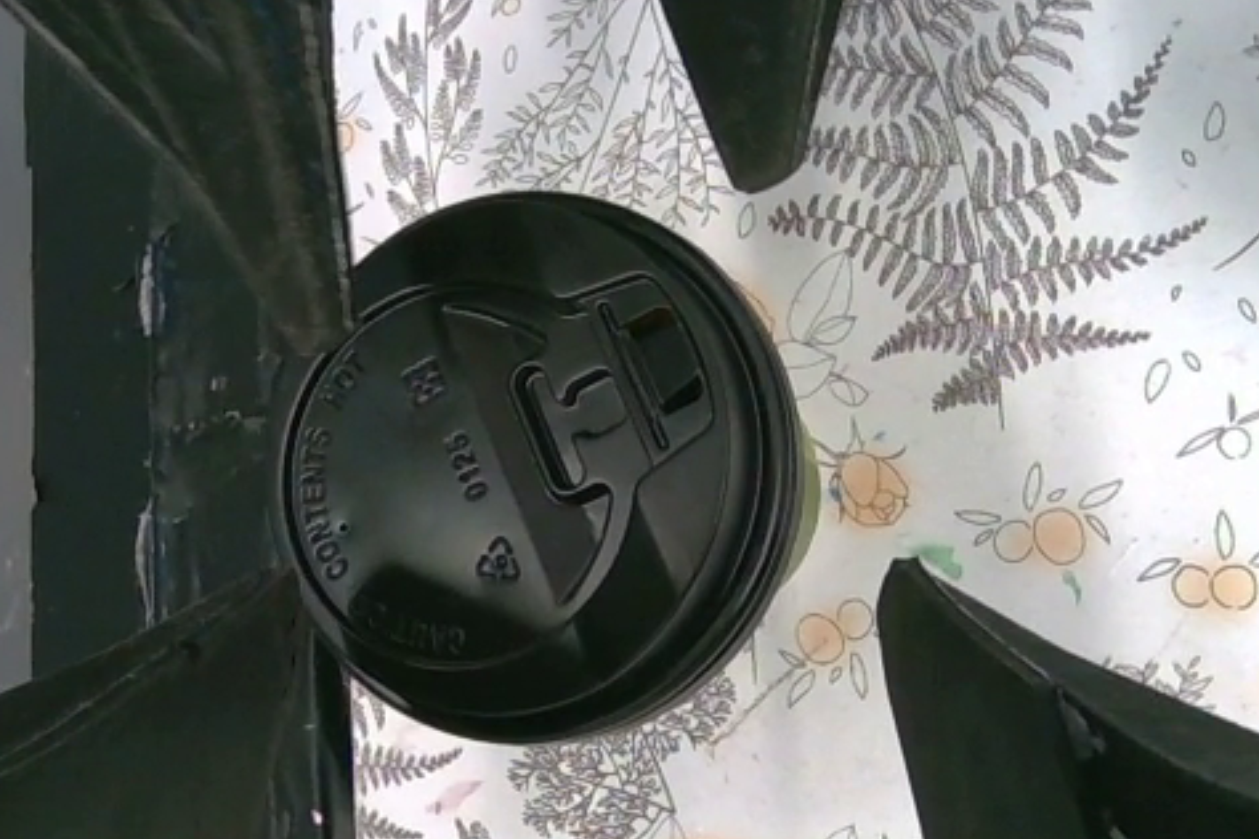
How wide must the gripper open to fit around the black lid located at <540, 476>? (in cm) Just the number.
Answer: 8.1
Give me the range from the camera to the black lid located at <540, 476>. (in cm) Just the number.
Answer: 15.7
